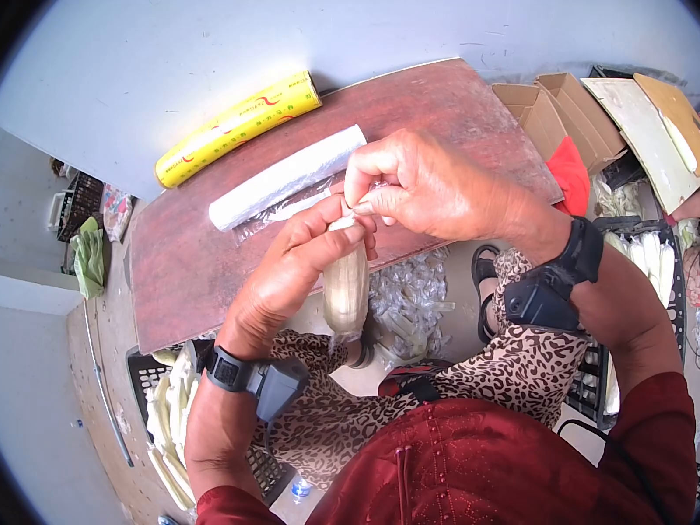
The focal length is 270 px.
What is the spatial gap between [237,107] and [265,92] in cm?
6.6

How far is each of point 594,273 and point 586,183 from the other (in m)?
0.420

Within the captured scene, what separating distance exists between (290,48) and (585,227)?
0.571 meters

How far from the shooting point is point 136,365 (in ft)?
1.857

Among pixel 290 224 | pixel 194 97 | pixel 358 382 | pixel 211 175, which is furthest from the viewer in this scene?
pixel 358 382

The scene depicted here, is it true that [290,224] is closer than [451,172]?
No

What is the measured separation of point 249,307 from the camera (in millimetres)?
204

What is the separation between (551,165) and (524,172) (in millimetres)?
170

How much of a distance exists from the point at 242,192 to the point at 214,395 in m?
0.331

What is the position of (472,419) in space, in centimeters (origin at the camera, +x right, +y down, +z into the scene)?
(13.2, 17.3, 23.5)

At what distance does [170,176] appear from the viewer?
0.490 m

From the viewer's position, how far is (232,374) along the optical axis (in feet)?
0.664

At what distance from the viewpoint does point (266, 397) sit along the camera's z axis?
216 mm

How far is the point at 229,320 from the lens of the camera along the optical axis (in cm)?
20.7

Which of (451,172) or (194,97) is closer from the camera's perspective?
(451,172)

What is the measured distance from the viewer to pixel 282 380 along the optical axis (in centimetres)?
21.1

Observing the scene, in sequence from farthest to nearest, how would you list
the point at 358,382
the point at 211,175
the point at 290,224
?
1. the point at 358,382
2. the point at 211,175
3. the point at 290,224

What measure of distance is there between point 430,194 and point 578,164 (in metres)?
0.491

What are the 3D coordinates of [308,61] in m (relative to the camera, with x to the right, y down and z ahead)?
(-0.095, -0.423, 0.445)

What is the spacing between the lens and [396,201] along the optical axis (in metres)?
0.175

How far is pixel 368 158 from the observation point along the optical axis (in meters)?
0.165

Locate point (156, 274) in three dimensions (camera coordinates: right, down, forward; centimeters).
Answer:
(-46.9, 2.4, 52.8)

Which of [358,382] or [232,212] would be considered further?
[358,382]
